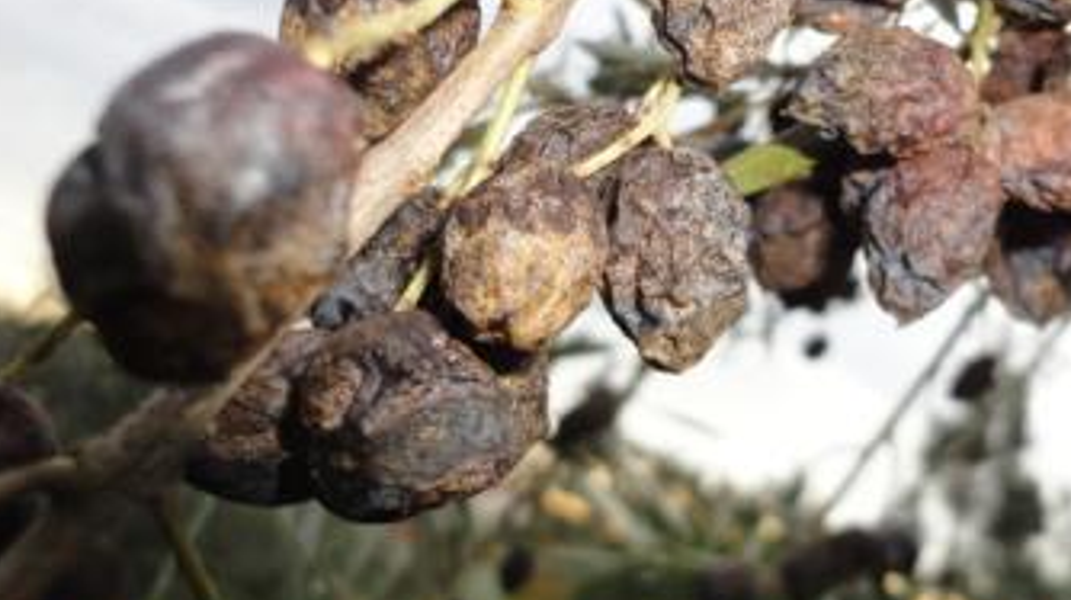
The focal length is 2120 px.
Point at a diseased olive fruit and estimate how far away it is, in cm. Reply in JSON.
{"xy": [206, 206], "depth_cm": 13.3}
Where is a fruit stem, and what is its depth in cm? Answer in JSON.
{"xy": [193, 569], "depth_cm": 16.6}
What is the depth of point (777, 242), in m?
0.225
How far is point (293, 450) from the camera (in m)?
0.173
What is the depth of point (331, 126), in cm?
13.6
